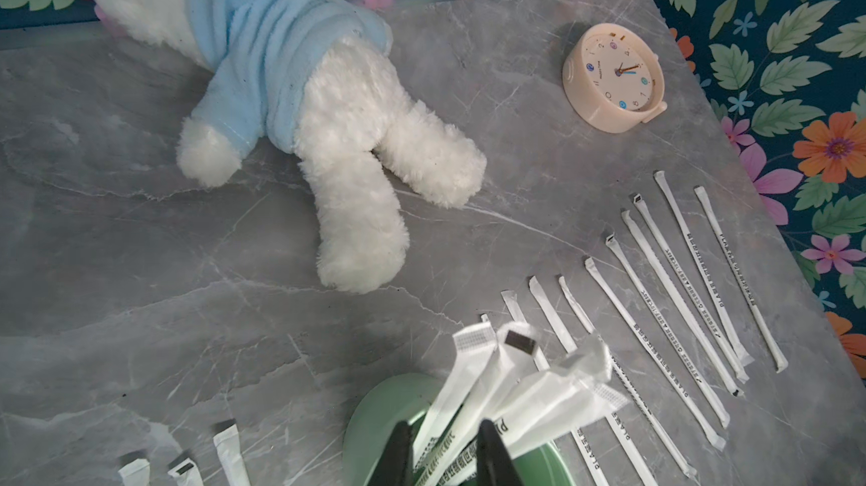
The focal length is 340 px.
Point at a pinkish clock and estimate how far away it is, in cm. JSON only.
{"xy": [612, 78], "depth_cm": 41.7}
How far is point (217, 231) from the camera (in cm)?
27.7
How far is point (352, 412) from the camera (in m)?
0.27
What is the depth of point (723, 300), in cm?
41.8
